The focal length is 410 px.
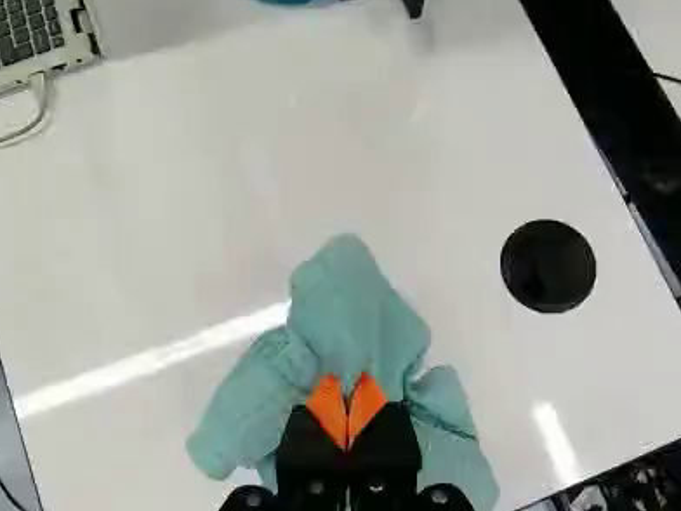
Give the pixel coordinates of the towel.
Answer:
[360,311]

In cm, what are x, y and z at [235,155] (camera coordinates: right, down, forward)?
(-10.2, -9.5, 42.6)

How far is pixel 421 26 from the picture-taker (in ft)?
1.52

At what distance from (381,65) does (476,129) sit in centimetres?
11.7

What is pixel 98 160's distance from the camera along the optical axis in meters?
0.42

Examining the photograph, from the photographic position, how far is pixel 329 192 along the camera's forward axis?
414mm

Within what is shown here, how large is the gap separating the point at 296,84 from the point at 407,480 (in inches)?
16.17

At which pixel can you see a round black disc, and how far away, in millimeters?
(546, 266), 387 millimeters

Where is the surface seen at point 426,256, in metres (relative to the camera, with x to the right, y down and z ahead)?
(0.081, 0.002, 0.394)

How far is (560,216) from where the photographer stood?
0.40m

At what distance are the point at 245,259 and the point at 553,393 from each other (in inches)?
12.10

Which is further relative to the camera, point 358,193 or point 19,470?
point 19,470

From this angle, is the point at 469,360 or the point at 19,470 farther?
the point at 19,470

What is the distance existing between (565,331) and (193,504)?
0.37 m

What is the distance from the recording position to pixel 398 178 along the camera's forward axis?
1.370 ft

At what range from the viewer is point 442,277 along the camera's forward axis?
388mm

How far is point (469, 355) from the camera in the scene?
36.6 centimetres

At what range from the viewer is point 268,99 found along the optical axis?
0.44 m

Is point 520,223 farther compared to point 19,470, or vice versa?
point 19,470
